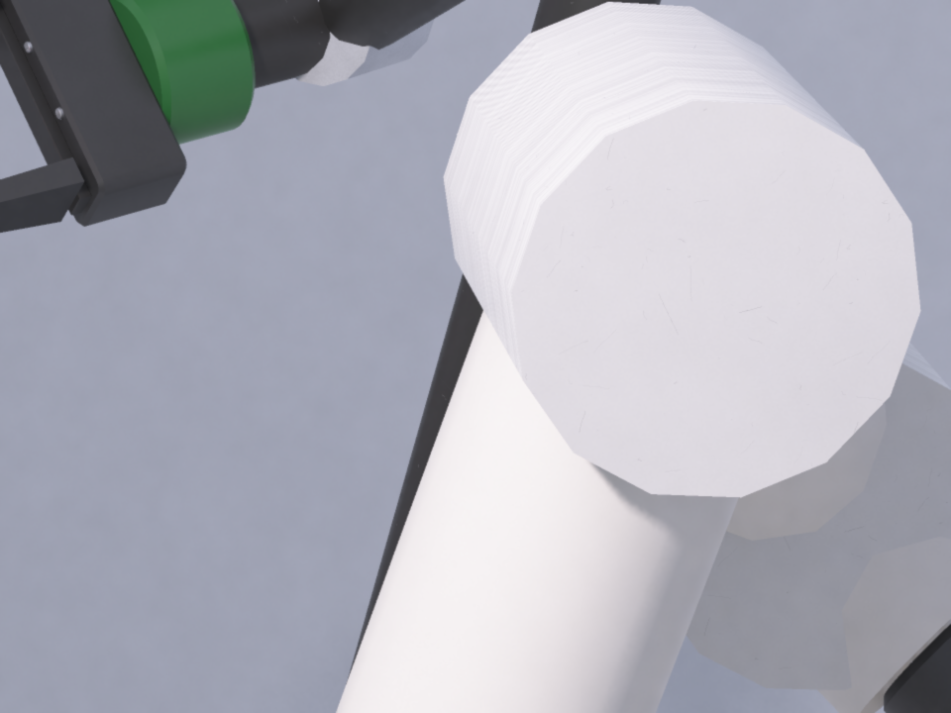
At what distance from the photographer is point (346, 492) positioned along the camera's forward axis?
3.749 meters

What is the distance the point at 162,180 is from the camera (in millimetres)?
1823

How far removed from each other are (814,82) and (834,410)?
2.539 m

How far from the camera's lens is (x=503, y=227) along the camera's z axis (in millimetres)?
1034

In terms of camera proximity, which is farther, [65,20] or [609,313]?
[65,20]

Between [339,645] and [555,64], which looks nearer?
[555,64]

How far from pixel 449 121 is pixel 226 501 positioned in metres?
0.416

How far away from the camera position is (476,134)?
1088 millimetres

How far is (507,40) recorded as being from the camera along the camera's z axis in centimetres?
360.7

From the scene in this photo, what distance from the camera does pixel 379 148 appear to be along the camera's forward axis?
3660 mm

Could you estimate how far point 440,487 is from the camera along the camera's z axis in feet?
3.511

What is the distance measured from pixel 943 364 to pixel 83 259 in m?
0.775

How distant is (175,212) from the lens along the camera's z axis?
372.1cm

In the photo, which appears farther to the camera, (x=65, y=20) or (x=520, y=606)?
(x=65, y=20)

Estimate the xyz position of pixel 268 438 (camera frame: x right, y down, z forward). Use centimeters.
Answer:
(-18.5, 7.3, 375.4)

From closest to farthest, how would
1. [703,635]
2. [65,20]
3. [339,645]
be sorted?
1. [703,635]
2. [65,20]
3. [339,645]

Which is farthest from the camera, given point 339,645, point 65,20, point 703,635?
point 339,645

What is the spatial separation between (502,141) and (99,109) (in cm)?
78.0

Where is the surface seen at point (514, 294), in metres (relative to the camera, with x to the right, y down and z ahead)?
(0.009, -0.015, 1.010)

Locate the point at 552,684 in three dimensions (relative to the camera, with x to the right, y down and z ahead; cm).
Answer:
(1.9, 8.3, 105.9)

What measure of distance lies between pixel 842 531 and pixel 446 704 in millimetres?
159

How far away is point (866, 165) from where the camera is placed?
3.327ft

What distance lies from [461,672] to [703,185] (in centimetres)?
14.4
